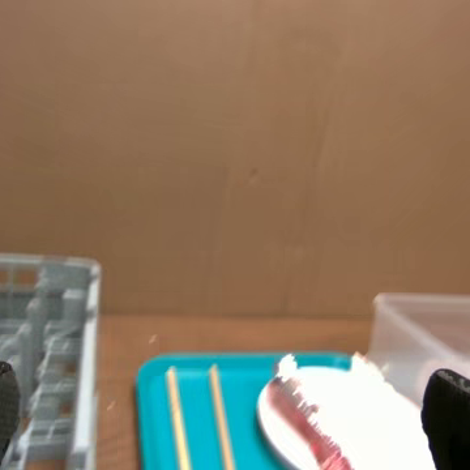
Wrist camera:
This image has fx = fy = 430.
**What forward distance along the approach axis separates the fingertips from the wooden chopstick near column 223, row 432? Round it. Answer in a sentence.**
The gripper's remaining advance to be level with the wooden chopstick near column 223, row 432 is 21 centimetres.

